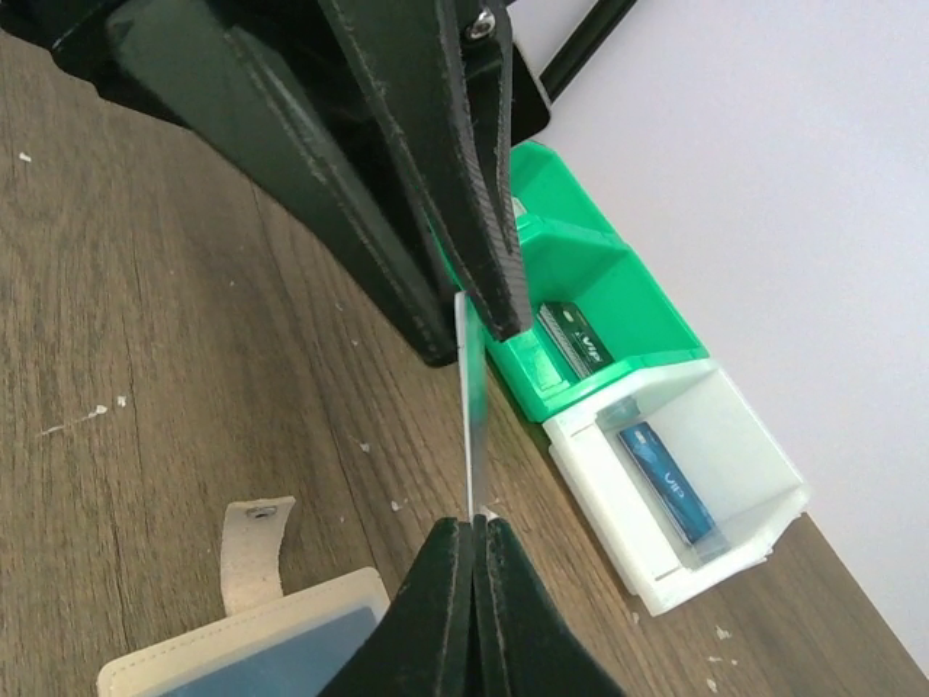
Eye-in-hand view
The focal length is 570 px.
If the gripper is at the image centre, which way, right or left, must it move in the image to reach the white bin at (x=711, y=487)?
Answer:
right
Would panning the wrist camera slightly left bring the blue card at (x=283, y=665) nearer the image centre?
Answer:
yes
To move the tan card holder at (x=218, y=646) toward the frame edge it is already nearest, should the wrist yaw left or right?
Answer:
right
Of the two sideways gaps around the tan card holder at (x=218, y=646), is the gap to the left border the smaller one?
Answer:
yes
